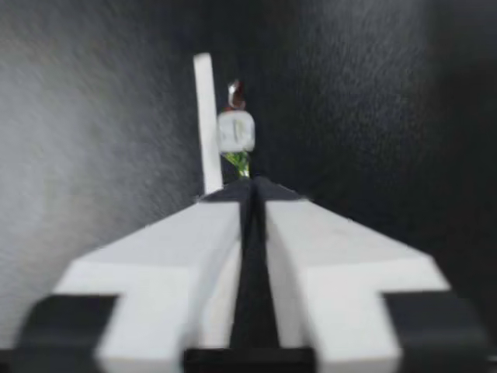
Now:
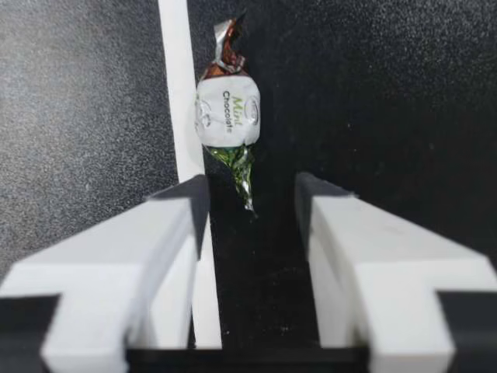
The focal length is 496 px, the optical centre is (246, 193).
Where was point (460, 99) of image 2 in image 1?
[369, 116]
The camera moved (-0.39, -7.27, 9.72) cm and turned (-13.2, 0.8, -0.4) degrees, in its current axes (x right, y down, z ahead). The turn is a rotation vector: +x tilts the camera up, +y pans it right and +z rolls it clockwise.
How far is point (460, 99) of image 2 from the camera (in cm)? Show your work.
Same point in image 1: (369, 116)
Lens distortion: small
With the camera's turn undone = (369, 116) rotated by (13.2, -0.8, 0.4) degrees = (370, -6)
Parallax in y = -6 − 99 = -105 px
Pixels from centre = -6 − 193 = -199 px
Depth = (focal length × move down − pixels from centre × move ahead) ÷ parallax = (496 × (-7.27) − (-199) × 9.72) ÷ (-105) = (-3605.92 − (-1934.28)) ÷ (-105) = -1671.64 ÷ (-105) = 15.9 cm
